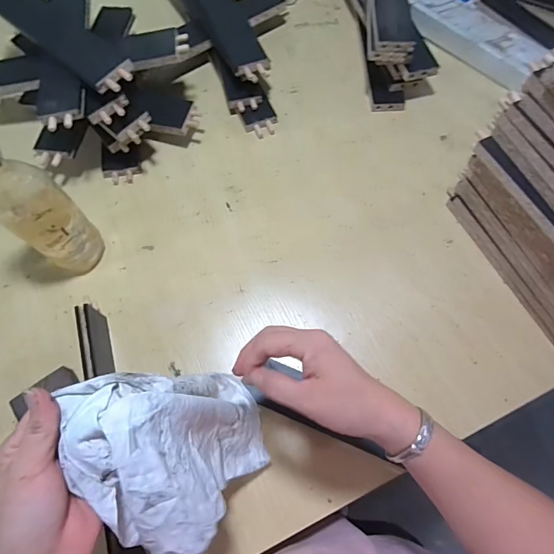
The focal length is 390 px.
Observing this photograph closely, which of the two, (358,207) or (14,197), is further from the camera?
(358,207)

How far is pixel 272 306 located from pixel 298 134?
294 mm

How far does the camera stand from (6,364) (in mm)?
499

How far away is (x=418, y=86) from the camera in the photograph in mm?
666

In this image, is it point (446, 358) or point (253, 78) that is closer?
point (446, 358)

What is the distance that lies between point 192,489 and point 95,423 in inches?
3.66

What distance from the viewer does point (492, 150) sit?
45.0cm

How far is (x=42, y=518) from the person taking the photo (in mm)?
253

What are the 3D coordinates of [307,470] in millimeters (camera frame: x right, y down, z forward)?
(36, 225, 443)

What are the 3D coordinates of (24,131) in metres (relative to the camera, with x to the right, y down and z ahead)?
(-0.412, -0.236, 0.670)

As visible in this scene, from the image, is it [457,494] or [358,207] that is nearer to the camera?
[457,494]

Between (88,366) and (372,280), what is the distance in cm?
36.9

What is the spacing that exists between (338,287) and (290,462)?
230 millimetres

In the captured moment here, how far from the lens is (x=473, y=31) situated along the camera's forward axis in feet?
2.21

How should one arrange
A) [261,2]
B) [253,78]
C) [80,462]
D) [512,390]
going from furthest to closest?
[261,2] → [253,78] → [512,390] → [80,462]

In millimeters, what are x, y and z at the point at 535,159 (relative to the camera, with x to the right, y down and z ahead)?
(279, -126, 416)

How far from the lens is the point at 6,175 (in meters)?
0.41

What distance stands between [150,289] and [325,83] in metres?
0.46

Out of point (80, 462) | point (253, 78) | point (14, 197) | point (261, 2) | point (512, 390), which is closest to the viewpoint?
point (80, 462)

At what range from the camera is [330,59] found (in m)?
0.70

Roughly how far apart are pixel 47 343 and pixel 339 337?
37.3 centimetres

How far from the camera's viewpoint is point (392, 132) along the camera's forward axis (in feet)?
2.09

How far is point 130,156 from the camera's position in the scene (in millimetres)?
595
